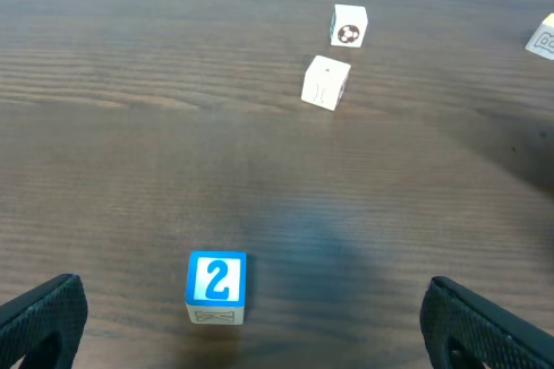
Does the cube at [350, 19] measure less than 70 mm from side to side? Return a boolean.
True
